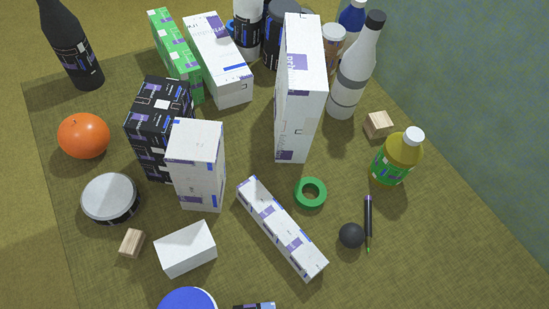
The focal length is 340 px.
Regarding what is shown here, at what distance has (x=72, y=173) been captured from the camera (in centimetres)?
59.8

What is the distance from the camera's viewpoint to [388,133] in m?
0.696

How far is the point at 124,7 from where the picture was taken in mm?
1733

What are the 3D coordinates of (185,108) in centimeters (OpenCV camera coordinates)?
(-13.5, -7.0, 51.8)

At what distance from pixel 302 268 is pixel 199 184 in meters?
0.198

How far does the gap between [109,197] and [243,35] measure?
40.9 centimetres

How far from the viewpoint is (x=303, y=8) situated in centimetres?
86.4

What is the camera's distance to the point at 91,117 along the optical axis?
581 millimetres

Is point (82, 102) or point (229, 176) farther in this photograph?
point (82, 102)

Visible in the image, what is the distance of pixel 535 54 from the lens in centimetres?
59.2

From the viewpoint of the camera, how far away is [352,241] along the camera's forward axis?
54.4cm

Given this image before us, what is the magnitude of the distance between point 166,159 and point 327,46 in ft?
1.282

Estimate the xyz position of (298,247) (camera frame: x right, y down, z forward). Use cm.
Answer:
(3.7, 14.3, 52.4)

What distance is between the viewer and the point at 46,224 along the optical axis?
114.2 centimetres

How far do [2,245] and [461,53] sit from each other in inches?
55.52

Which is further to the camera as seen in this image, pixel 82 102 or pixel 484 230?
pixel 82 102

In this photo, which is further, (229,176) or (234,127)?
(234,127)
